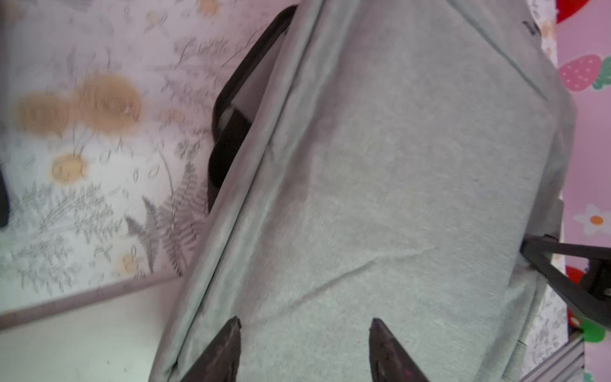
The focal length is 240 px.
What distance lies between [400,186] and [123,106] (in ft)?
0.740

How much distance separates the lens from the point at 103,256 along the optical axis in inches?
7.59

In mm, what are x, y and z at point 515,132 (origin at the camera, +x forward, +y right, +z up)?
(189, 172, 44)

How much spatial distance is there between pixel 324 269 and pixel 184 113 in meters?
0.174

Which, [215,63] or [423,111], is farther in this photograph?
[215,63]

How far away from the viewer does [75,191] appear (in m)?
0.186

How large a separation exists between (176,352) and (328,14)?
0.678 feet

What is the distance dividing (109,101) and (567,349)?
0.859m

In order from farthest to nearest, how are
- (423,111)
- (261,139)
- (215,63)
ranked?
(215,63) → (423,111) → (261,139)

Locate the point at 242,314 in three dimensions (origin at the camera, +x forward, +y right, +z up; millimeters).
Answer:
(148, -39, -71)

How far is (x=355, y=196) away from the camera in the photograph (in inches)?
6.04

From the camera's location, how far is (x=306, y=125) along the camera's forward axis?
0.480 ft

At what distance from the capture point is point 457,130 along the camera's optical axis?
0.172 m

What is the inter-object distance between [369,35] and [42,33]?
0.236 meters

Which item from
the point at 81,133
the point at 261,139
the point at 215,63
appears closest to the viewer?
the point at 261,139

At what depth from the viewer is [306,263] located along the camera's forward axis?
0.150m

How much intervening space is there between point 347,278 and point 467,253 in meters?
0.106

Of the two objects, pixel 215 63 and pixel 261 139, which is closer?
pixel 261 139

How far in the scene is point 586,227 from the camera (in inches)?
18.72

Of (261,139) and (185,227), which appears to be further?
(185,227)

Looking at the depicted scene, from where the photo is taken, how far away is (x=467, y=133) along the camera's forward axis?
0.175 m

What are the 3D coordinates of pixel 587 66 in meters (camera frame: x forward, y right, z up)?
(0.438, 0.539, 0.222)

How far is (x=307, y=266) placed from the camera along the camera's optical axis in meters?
0.150
